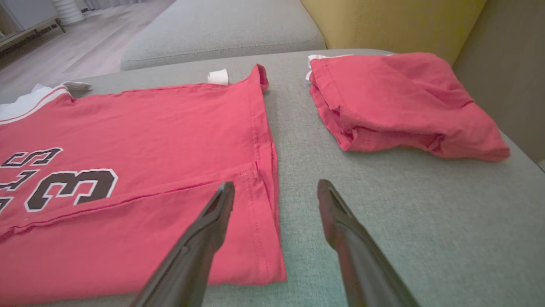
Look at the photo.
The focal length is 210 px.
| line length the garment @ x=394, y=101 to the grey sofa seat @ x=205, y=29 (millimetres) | 537 |
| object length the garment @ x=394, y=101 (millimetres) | 170 |
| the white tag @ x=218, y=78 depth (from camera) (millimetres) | 280 |
